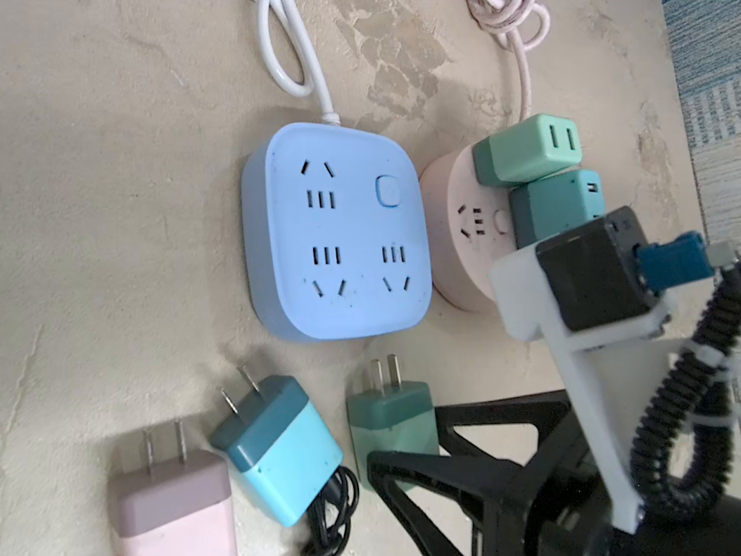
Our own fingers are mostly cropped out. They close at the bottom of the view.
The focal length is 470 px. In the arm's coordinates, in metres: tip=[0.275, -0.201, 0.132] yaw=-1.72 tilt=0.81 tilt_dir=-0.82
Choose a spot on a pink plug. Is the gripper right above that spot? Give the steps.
Pink plug: at (174, 535)
Where the gripper would land: (153, 440)
Error right in the picture: about 0.002 m
Error up in the picture: about -0.027 m
Picture right, in the arm's axes = (cos(yaw), sin(yaw)) = (cos(-1.72), sin(-1.72)) = (-0.149, -0.989)
Picture up, in the arm's axes = (-sin(yaw), cos(yaw)) = (0.989, -0.149)
Move = error right * picture right + error up * picture up = 0.002 * (-0.149, -0.989) + (-0.027) * (0.989, -0.149) = (-0.027, 0.002) m
Goal = tip + move = (0.275, -0.201) + (-0.027, 0.002) = (0.248, -0.199) m
Distance to move = sqrt((-0.027)^2 + 0.002^2) = 0.027 m
Lined up (within 0.02 m)? 0.027 >= 0.02, so no
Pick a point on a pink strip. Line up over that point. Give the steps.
Pink strip: at (464, 243)
Where the gripper would land: (153, 440)
Error right in the picture: about 0.167 m
Error up in the picture: about 0.090 m
Picture right, in the arm's axes = (cos(yaw), sin(yaw)) = (cos(-1.72), sin(-1.72)) = (-0.149, -0.989)
Picture up, in the arm's axes = (-sin(yaw), cos(yaw)) = (0.989, -0.149)
Move = error right * picture right + error up * picture up = 0.167 * (-0.149, -0.989) + 0.090 * (0.989, -0.149) = (0.064, -0.179) m
Goal = tip + move = (0.275, -0.201) + (0.064, -0.179) = (0.339, -0.380) m
Distance to move = sqrt(0.064^2 + (-0.179)^2) = 0.190 m
Lined up already (within 0.02 m)? 0.190 >= 0.02, so no
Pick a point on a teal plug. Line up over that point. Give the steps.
Teal plug: at (278, 447)
Where the gripper would land: (153, 440)
Error right in the picture: about 0.044 m
Error up in the picture: about -0.003 m
Picture right, in the arm's axes = (cos(yaw), sin(yaw)) = (cos(-1.72), sin(-1.72)) = (-0.149, -0.989)
Picture up, in the arm's axes = (-sin(yaw), cos(yaw)) = (0.989, -0.149)
Move = error right * picture right + error up * picture up = 0.044 * (-0.149, -0.989) + (-0.003) * (0.989, -0.149) = (-0.010, -0.043) m
Goal = tip + move = (0.275, -0.201) + (-0.010, -0.043) = (0.265, -0.244) m
Distance to move = sqrt((-0.010)^2 + (-0.043)^2) = 0.044 m
Lined up already (within 0.02 m)? 0.044 >= 0.02, so no
